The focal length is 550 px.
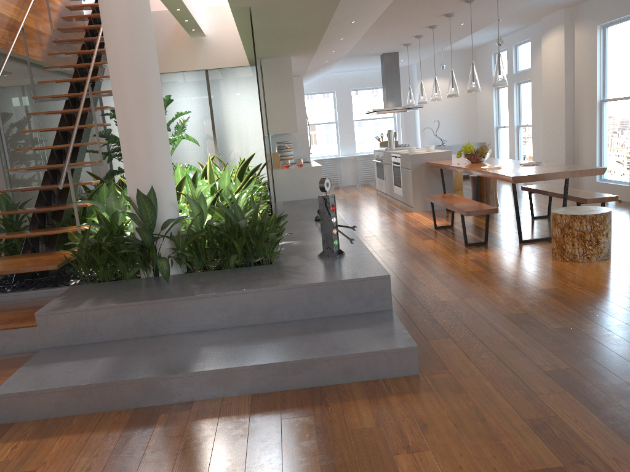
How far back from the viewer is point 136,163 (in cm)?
367

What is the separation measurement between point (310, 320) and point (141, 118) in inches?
68.8

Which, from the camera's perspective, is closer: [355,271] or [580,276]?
[355,271]

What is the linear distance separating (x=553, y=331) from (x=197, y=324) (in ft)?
6.81

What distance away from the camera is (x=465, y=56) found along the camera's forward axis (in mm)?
11796

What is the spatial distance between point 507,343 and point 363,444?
1.23 metres

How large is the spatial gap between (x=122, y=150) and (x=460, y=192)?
7092mm

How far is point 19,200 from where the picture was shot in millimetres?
5300

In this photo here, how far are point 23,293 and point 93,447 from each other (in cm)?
177

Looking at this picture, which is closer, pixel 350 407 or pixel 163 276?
pixel 350 407

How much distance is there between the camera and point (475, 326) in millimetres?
3336

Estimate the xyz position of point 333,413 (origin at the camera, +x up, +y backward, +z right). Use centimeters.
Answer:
(-80, -245, 8)

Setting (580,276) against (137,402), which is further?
(580,276)

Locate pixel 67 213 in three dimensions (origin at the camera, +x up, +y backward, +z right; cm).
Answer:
(19, -460, -209)

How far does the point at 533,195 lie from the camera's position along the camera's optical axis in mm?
8478

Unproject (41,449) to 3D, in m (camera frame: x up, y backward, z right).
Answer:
(-0.93, -2.38, -1.19)

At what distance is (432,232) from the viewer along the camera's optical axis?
6.30 meters

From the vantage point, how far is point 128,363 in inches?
112

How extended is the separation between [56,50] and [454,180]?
6598 millimetres

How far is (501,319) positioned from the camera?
341 cm

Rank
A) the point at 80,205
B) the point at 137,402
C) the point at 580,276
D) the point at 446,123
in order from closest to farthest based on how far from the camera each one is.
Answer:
the point at 137,402
the point at 580,276
the point at 80,205
the point at 446,123

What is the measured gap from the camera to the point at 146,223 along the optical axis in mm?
3665

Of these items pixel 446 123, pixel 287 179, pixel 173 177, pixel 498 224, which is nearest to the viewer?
pixel 173 177
